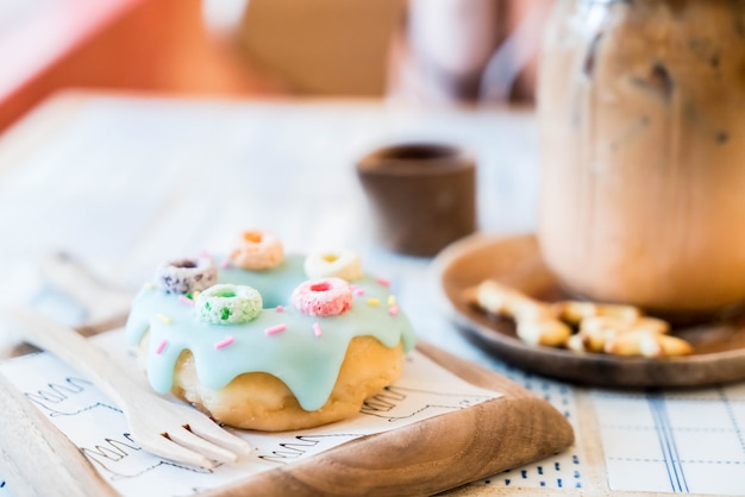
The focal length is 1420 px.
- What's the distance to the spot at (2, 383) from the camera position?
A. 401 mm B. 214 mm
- A
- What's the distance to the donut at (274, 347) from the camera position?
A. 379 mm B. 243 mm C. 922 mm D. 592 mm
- A
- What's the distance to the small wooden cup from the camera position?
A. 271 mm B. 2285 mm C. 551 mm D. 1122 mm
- C
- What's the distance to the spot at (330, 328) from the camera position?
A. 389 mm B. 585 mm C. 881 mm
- A
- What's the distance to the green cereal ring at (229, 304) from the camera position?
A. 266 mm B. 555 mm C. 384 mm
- C
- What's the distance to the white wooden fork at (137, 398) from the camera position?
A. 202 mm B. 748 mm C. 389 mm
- C
